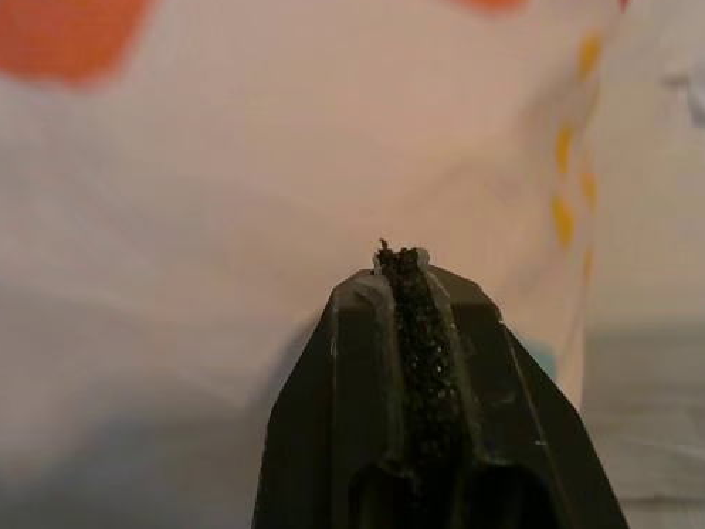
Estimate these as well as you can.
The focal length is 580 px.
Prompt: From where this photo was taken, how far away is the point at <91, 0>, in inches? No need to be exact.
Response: 5 inches

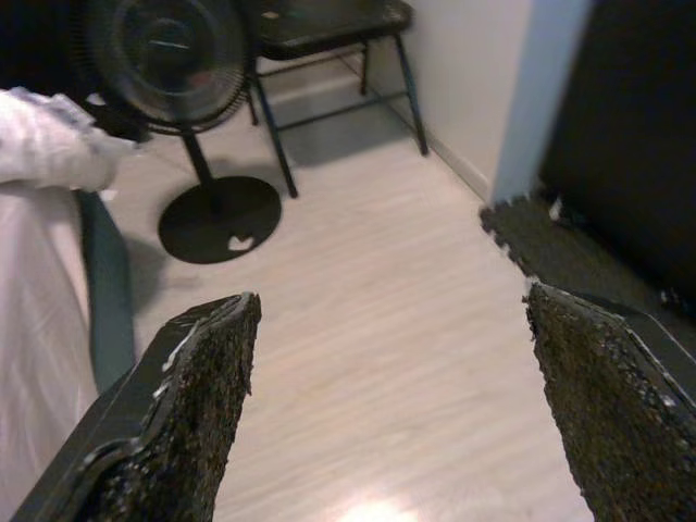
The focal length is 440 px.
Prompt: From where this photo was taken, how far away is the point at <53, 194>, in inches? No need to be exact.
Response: 28 inches

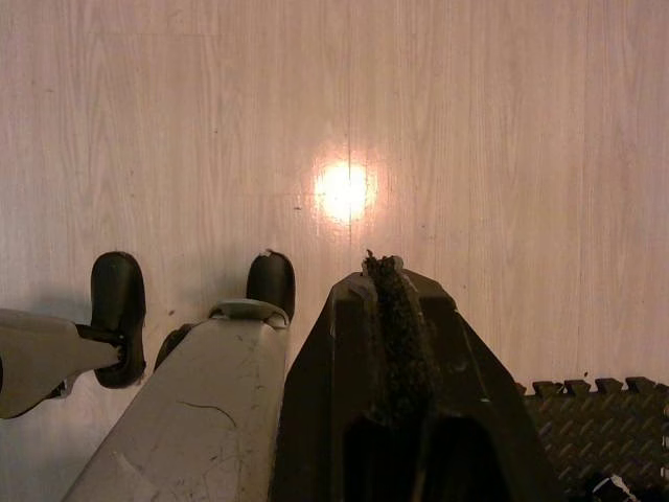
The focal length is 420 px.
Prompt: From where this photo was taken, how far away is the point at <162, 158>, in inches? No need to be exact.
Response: 24 inches

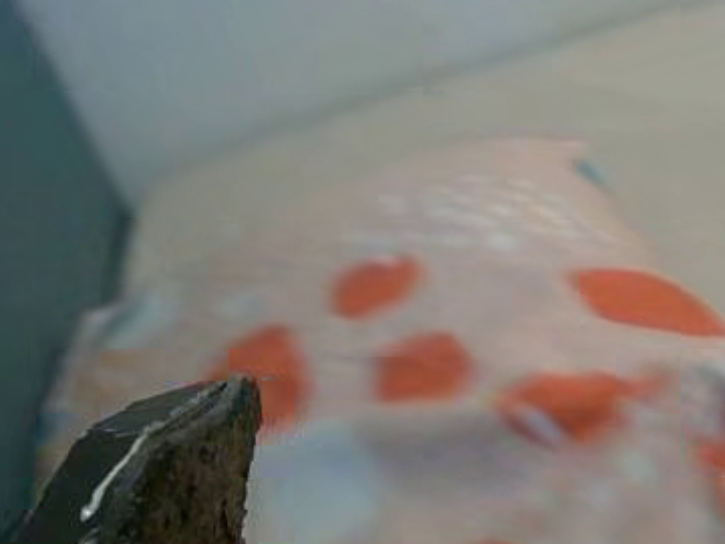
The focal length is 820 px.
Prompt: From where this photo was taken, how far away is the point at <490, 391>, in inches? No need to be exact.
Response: 11 inches

